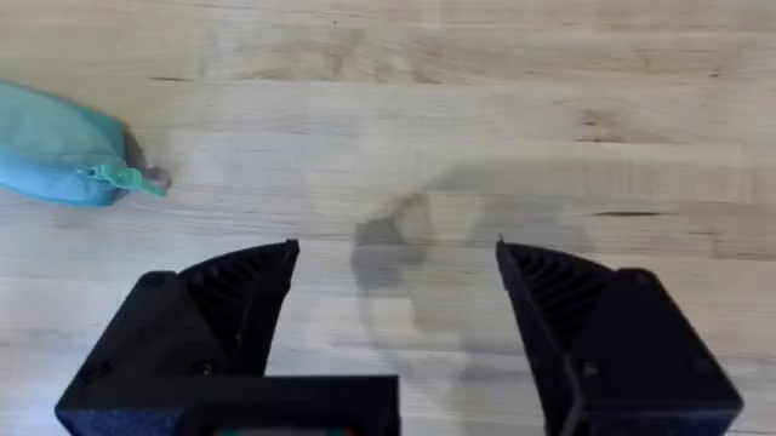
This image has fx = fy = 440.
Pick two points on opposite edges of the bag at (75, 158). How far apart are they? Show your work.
Physical size ≈ 7.8 cm
Edges: (62, 201), (91, 110)
Size in the image = √((91 - 62)² + (201 - 110)²) = 96 px
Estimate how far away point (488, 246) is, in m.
0.369
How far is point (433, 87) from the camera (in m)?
0.372
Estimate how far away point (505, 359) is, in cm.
36.9
